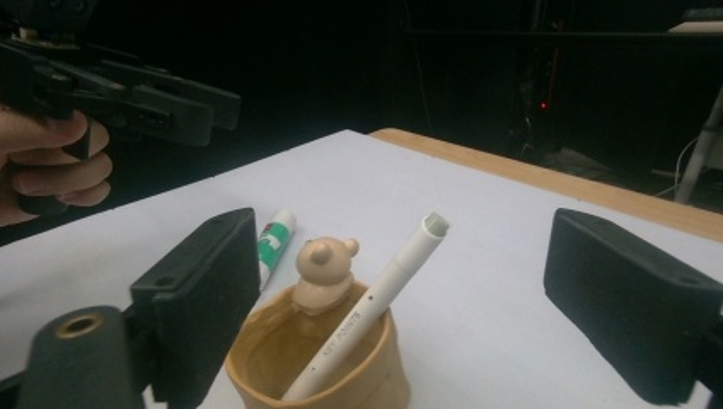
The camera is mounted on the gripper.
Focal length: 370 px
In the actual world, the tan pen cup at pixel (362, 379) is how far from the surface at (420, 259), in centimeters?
5.4 cm

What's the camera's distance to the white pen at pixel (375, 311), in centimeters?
16.8 cm

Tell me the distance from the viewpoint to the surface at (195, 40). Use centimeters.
104.9 cm

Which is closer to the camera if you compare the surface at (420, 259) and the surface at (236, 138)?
The surface at (420, 259)

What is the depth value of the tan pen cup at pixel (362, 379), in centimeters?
15.1 cm

